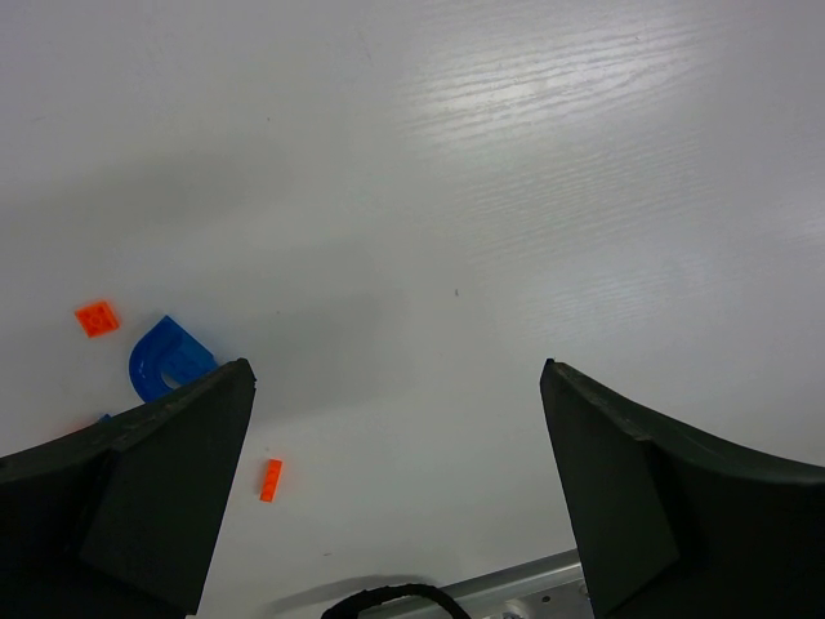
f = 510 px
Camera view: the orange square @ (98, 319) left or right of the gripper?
left

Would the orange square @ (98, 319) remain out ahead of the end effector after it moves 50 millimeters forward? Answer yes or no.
yes

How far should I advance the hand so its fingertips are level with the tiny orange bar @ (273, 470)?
40 millimeters

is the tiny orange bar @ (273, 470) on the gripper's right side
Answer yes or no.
no

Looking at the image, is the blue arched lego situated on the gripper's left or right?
left

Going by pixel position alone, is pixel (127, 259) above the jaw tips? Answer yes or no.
yes

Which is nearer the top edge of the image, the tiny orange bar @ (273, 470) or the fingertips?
the fingertips

